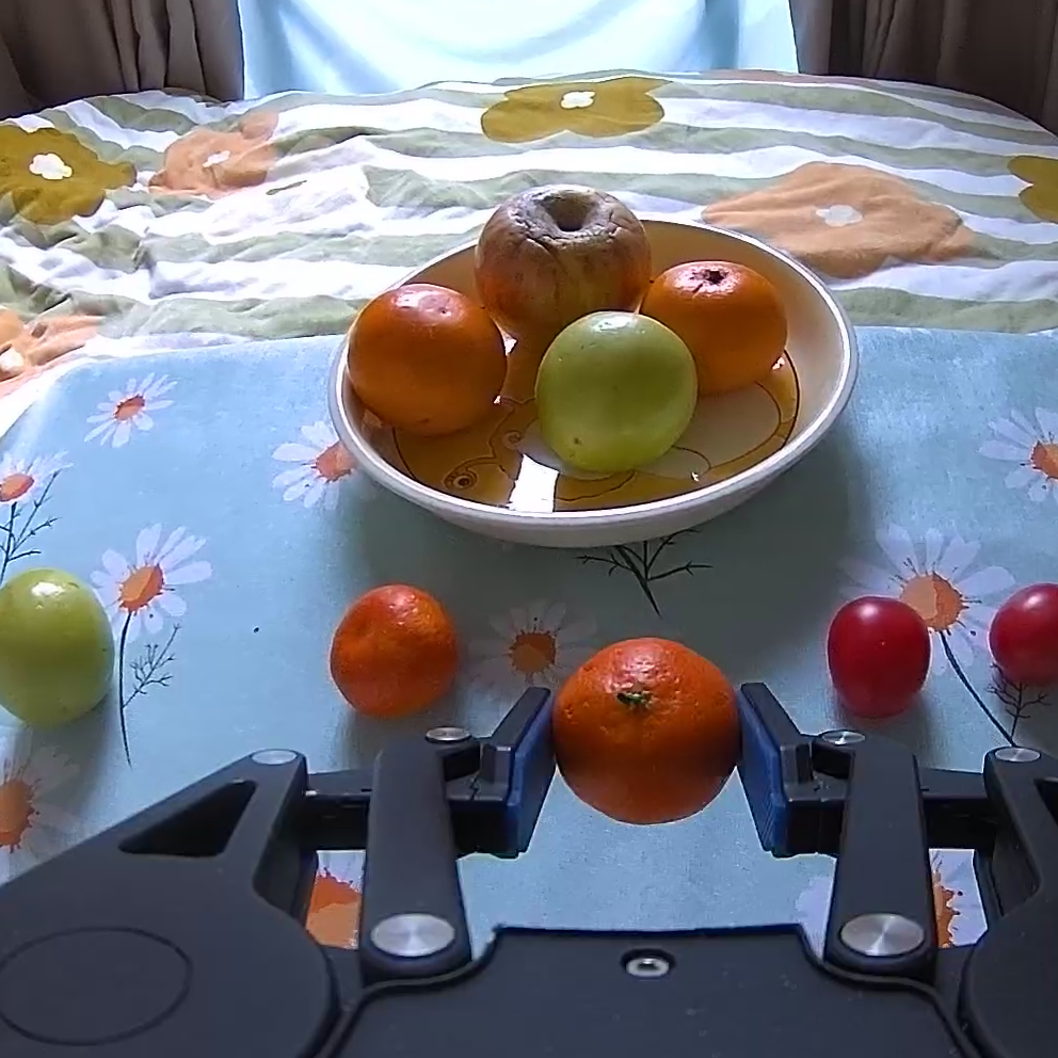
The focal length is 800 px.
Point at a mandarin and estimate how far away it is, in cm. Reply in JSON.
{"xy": [645, 730], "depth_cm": 12.8}
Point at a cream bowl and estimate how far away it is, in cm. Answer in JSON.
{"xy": [800, 449], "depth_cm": 24.2}
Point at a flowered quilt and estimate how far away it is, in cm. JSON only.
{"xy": [341, 161], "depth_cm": 94.0}
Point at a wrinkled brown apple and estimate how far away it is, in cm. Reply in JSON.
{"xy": [562, 262], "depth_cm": 28.4}
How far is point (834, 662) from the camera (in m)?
0.22
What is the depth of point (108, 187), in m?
0.94
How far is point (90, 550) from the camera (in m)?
0.27
